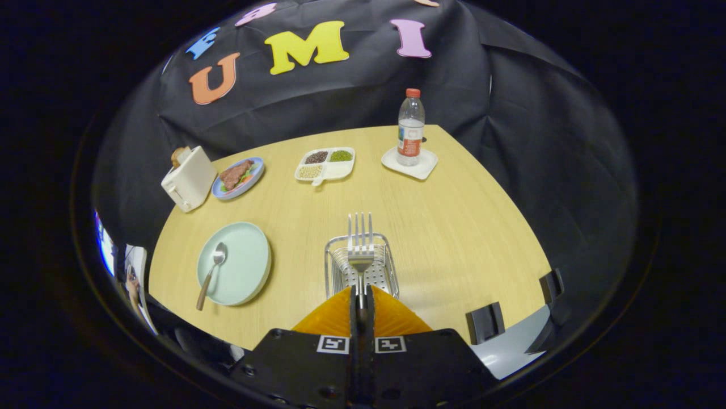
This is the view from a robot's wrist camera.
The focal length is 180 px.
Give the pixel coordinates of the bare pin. Not found.
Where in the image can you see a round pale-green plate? column 247, row 267
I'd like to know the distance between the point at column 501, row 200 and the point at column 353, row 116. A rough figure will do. 738 millimetres.
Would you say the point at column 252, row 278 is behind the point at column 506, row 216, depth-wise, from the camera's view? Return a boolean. False
